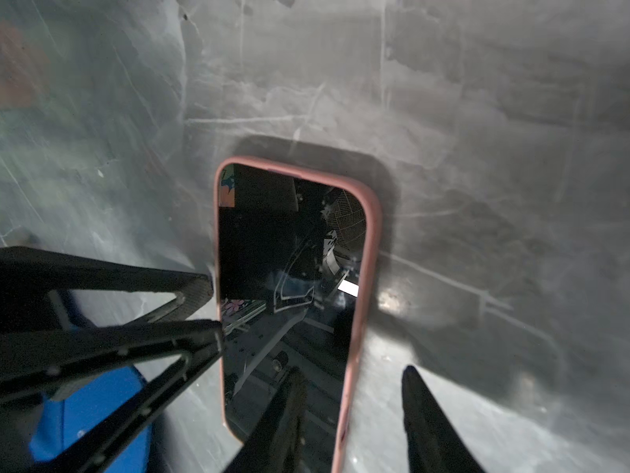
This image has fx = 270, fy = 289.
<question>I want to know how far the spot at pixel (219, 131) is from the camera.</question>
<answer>It's 12.7 centimeters away.</answer>
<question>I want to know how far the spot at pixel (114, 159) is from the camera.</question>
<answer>It's 17.9 centimeters away.</answer>
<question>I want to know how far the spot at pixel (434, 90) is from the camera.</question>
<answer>It's 7.6 centimeters away.</answer>
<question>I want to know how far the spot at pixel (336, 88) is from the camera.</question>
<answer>It's 9.2 centimeters away.</answer>
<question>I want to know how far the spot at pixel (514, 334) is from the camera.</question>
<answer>It's 7.9 centimeters away.</answer>
